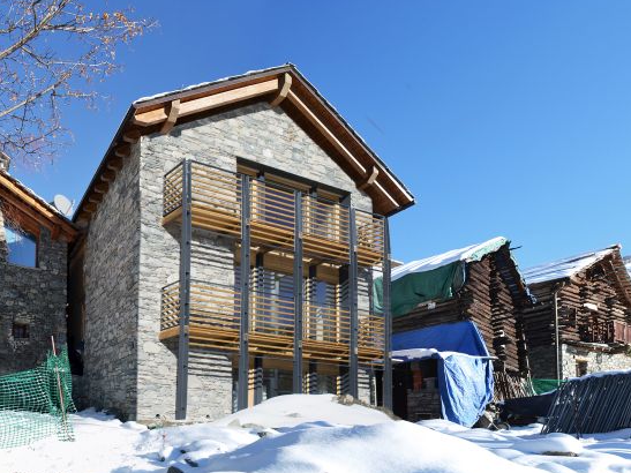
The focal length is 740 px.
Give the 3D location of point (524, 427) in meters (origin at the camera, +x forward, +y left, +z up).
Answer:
(20.42, -5.81, -5.31)

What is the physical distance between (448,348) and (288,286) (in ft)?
23.4

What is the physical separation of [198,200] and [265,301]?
12.4ft

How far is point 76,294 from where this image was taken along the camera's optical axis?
74.1ft

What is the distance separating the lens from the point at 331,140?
20951 mm

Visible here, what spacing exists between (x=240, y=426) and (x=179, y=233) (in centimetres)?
672

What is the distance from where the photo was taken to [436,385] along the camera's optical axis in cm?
2169

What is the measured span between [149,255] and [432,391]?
9.63 meters

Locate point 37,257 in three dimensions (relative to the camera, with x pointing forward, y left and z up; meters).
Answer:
(20.48, 7.68, -0.59)

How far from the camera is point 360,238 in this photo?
2133 cm

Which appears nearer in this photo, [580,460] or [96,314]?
[580,460]

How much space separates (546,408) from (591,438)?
611 centimetres

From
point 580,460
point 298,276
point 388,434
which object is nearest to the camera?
point 388,434

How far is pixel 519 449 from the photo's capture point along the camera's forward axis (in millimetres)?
9993

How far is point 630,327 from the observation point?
35.0 m

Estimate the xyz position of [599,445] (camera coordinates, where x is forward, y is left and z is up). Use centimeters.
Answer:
(1224, -474, -349)

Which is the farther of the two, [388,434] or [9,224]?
[9,224]

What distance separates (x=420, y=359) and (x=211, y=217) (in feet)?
27.2

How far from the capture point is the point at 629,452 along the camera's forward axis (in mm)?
10789

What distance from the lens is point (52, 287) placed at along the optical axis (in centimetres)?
2033

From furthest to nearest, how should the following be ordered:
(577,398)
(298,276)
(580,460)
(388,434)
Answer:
1. (298,276)
2. (577,398)
3. (580,460)
4. (388,434)

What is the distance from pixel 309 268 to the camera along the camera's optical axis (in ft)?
66.5

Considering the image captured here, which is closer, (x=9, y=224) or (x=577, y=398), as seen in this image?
(x=577, y=398)
